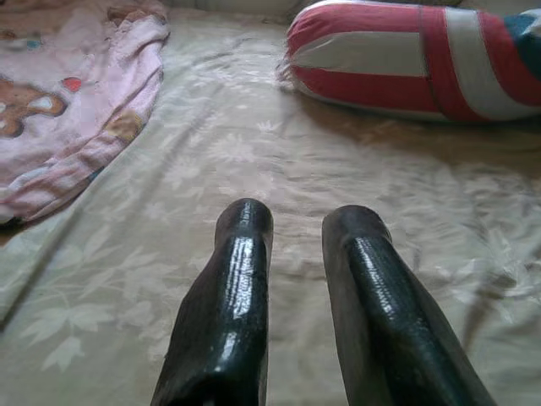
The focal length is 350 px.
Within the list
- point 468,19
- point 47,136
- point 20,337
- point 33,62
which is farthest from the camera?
point 33,62

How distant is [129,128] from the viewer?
552 millimetres

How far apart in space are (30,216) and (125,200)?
106 millimetres

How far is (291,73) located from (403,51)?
240mm

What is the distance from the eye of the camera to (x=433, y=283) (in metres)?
0.386

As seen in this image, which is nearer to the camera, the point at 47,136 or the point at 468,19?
the point at 47,136

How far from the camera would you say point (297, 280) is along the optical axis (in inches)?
14.85

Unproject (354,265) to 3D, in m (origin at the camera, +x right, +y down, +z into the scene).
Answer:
(0.018, 0.013, 0.070)

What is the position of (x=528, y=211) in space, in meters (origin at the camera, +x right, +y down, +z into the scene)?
(0.396, 0.012, 0.510)

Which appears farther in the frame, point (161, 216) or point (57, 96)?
point (57, 96)

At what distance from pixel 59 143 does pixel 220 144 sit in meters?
0.238

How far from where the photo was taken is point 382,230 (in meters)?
0.081

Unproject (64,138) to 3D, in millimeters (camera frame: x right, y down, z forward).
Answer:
(-305, -97, 504)

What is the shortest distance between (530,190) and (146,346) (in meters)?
0.614

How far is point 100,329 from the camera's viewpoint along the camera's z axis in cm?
31.6

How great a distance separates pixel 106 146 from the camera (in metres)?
0.504

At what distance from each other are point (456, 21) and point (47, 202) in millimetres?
710

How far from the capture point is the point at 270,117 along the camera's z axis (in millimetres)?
670

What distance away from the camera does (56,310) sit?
326 mm

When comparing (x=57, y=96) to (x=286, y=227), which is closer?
(x=286, y=227)

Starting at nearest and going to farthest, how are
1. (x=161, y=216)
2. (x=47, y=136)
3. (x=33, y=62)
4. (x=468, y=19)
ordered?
1. (x=161, y=216)
2. (x=47, y=136)
3. (x=468, y=19)
4. (x=33, y=62)

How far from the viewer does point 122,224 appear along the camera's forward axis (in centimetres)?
41.7

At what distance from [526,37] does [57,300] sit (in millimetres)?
800
